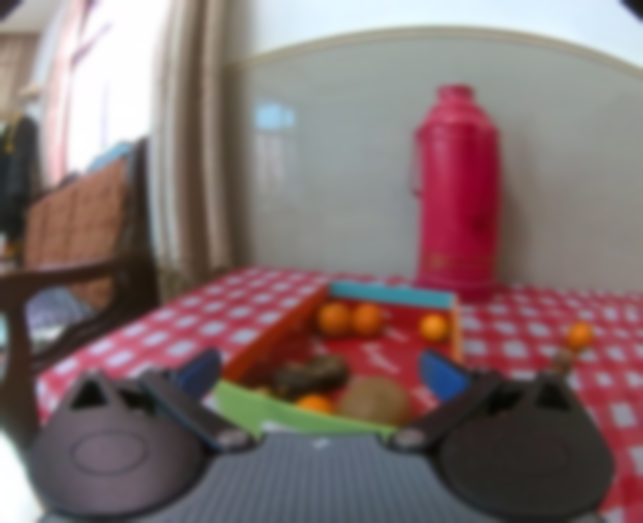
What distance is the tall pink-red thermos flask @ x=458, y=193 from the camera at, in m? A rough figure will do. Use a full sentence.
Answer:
From where the picture was taken, the tall pink-red thermos flask @ x=458, y=193 is about 0.40 m away.
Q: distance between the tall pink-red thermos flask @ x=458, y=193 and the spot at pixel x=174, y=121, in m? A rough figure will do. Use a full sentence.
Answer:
As the crow flies, the tall pink-red thermos flask @ x=458, y=193 to the spot at pixel x=174, y=121 is 0.62 m.
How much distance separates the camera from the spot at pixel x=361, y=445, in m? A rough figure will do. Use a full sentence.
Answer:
The depth of the spot at pixel x=361, y=445 is 0.06 m.
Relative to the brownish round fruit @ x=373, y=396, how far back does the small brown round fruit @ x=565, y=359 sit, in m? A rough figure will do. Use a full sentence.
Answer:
The small brown round fruit @ x=565, y=359 is farther from the camera than the brownish round fruit @ x=373, y=396 by 0.03 m.
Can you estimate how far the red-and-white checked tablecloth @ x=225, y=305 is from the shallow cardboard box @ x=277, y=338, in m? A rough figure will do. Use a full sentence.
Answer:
The shallow cardboard box @ x=277, y=338 and the red-and-white checked tablecloth @ x=225, y=305 are 0.23 m apart.
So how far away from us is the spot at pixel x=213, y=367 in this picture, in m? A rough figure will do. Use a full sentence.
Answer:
The spot at pixel x=213, y=367 has a depth from the camera of 0.12 m.
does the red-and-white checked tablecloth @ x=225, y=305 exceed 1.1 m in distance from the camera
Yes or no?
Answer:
No
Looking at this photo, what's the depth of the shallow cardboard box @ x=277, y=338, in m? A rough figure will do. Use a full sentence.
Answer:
The distance between the camera and the shallow cardboard box @ x=277, y=338 comes out to 0.28 m.
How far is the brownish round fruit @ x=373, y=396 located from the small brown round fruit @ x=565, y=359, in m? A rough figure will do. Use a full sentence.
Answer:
In the real scene, the brownish round fruit @ x=373, y=396 and the small brown round fruit @ x=565, y=359 are separated by 0.22 m, point to point.
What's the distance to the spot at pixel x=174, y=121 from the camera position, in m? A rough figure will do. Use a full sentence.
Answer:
The spot at pixel x=174, y=121 sits 0.57 m from the camera.
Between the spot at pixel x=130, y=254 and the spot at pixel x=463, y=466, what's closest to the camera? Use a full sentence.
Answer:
Between the spot at pixel x=463, y=466 and the spot at pixel x=130, y=254, the nearer to the camera turns out to be the spot at pixel x=463, y=466.
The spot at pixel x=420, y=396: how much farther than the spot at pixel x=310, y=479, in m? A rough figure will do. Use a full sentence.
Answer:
From the camera, the spot at pixel x=420, y=396 is more distant than the spot at pixel x=310, y=479 by 0.20 m.
